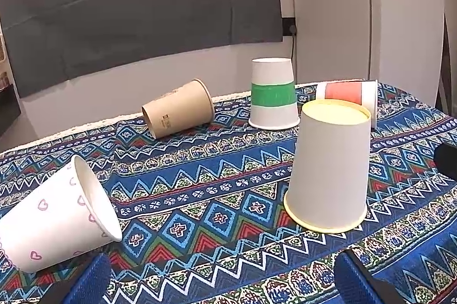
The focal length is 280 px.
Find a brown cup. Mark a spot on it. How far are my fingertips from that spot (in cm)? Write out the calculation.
Where the fingertips would meet: at (219, 247), depth ≈ 13.1 cm
Brown cup: at (185, 107), depth ≈ 36.2 cm
Forward = object depth - fingertip depth = 36.2 - 13.1 = 23.1 cm
Right of the fingertips ≈ -4.6 cm
Down from the fingertips ≈ -12.5 cm
Distance = √(forward² + right² + down²) = √(23.1² + (-4.6)² + (-12.5)²) = 26.7 cm
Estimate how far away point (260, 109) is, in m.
0.365
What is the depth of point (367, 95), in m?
0.329
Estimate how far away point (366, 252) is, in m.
0.188
